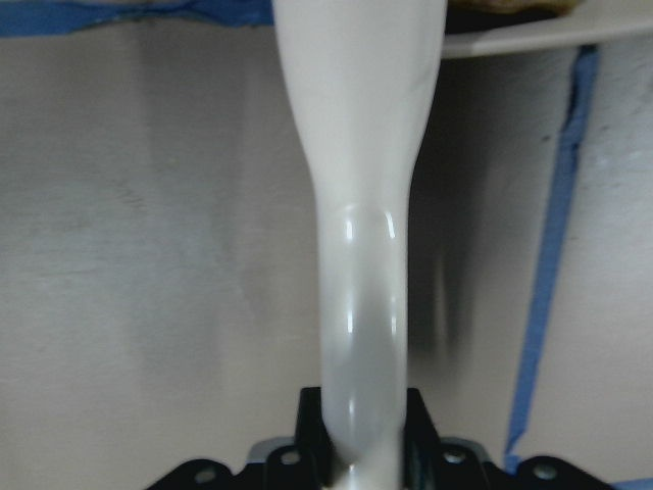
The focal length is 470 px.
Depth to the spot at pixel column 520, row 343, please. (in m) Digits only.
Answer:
0.210
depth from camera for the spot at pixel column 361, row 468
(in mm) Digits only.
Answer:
133
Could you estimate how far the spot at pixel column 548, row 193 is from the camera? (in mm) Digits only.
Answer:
183
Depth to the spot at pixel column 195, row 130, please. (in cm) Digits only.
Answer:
16.1
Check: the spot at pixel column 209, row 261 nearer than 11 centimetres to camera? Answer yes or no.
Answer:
no
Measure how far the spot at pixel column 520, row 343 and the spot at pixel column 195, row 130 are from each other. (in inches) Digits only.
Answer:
6.4
